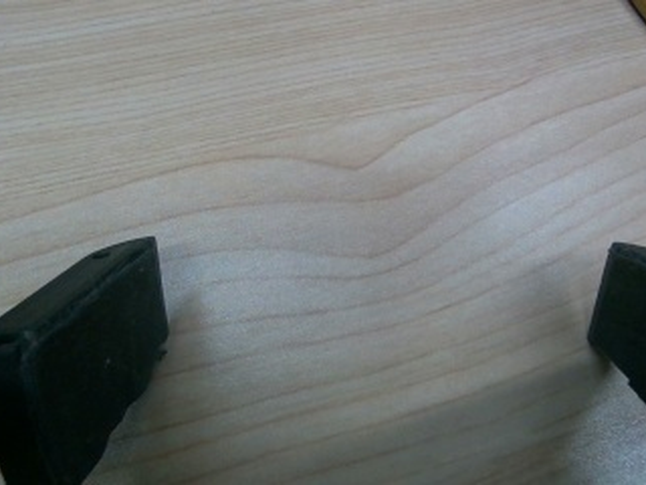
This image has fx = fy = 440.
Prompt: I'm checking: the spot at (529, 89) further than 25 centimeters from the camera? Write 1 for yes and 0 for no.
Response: 0

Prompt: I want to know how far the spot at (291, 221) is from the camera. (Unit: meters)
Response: Roughly 0.121 meters.

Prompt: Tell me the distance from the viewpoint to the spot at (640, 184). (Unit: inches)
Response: Roughly 5.1 inches.

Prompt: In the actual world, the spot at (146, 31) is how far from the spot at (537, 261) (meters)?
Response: Roughly 0.145 meters.

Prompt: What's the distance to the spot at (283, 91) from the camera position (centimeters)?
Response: Roughly 13.9 centimeters.

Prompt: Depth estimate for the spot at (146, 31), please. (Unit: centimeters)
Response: Roughly 14.8 centimeters.

